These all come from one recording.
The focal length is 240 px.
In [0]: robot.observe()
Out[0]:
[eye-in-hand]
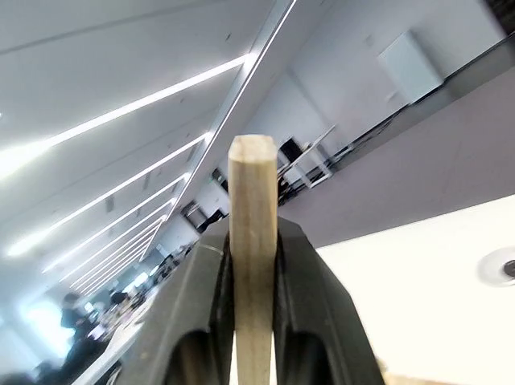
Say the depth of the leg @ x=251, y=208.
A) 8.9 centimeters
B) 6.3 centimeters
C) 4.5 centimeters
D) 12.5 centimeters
B) 6.3 centimeters
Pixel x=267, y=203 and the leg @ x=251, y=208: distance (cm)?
0.4 centimeters
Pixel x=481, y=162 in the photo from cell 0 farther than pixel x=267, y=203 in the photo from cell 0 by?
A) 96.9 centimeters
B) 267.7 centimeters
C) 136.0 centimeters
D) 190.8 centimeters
C) 136.0 centimeters
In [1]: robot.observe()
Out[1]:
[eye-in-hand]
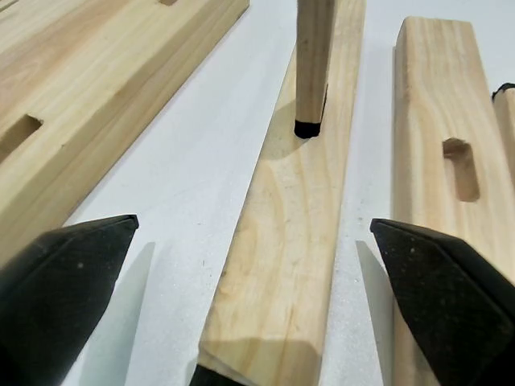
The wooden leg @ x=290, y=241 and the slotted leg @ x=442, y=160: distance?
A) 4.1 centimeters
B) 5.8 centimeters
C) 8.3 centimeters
C) 8.3 centimeters
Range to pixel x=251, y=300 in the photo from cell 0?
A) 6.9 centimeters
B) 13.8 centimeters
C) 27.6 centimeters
A) 6.9 centimeters
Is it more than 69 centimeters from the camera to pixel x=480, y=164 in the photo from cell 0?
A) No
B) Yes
B) Yes
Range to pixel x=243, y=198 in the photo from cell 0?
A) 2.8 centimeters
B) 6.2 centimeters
B) 6.2 centimeters
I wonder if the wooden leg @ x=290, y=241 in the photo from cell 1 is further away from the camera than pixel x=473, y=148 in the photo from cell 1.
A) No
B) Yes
A) No
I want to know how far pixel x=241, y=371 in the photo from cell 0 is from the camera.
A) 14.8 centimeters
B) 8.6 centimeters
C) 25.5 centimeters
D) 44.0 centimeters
B) 8.6 centimeters
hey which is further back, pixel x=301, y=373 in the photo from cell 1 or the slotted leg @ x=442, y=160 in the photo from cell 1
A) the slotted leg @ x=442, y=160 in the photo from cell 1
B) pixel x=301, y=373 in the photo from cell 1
A) the slotted leg @ x=442, y=160 in the photo from cell 1
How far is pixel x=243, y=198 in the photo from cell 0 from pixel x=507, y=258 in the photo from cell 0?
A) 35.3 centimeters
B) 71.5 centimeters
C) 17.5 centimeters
A) 35.3 centimeters
